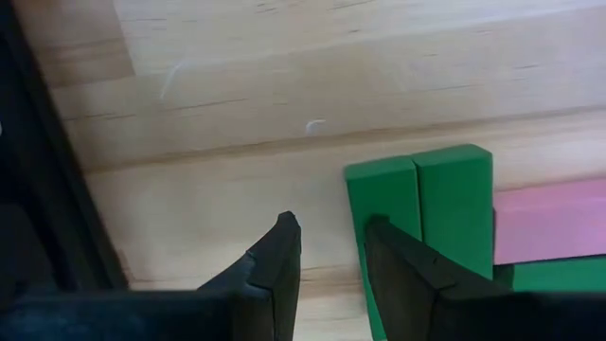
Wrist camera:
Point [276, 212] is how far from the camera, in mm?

Approx. 125 millimeters

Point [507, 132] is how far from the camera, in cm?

Approx. 10.9 centimeters

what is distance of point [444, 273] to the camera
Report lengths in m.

Approx. 0.064 meters

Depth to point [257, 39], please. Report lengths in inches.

Approx. 4.0 inches

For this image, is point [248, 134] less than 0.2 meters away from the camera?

Yes

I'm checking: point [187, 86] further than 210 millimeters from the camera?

No

